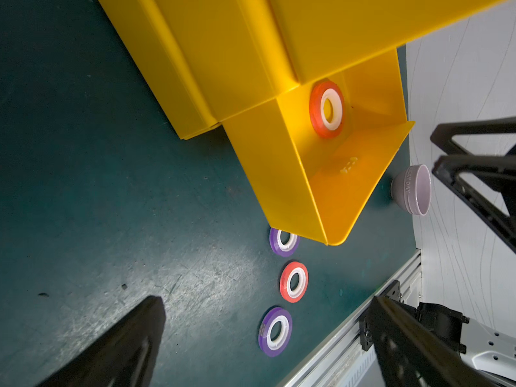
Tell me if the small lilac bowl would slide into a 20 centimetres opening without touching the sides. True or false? True.
